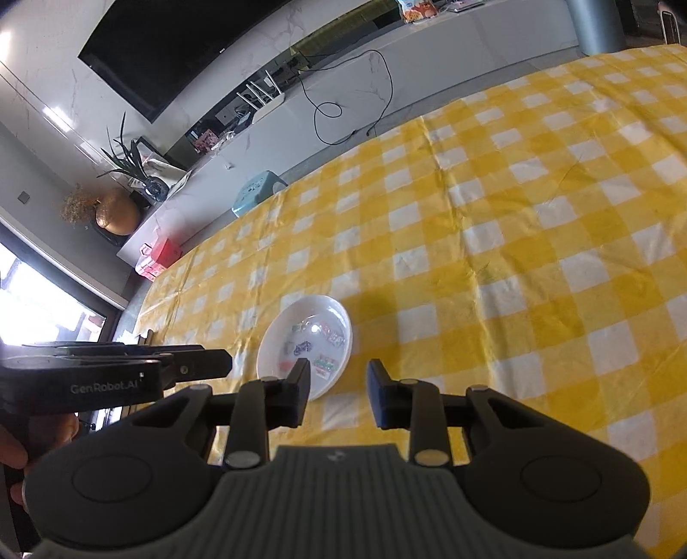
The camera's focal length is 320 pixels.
direct distance point (407, 131)–point (147, 50) (cm): 156.9
point (433, 303) depth estimate (cm): 22.3
point (147, 50) distance to camera (cm): 103.5
